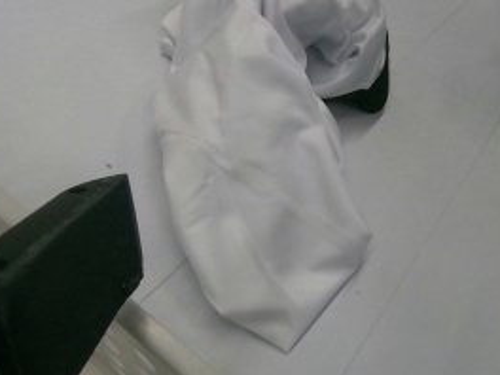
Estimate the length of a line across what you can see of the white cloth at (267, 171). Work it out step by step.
Physical size ≈ 8.5 cm
Endpoints: (164, 163), (342, 177)
Apparent size = √((342 − 164)² + (177 − 163)²) = 179 px
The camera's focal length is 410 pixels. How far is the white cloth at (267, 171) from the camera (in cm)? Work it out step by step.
Distance from the camera = focal length × physical size ÷ apparent size = 410 × 8.5 ÷ 179 = 19.5 cm
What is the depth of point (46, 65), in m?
0.245
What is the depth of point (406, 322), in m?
0.211
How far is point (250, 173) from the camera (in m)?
0.193
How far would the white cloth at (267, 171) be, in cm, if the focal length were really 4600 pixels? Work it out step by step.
Distance from the camera = focal length × physical size ÷ apparent size = 4600 × 8.5 ÷ 179 = 218.4 cm
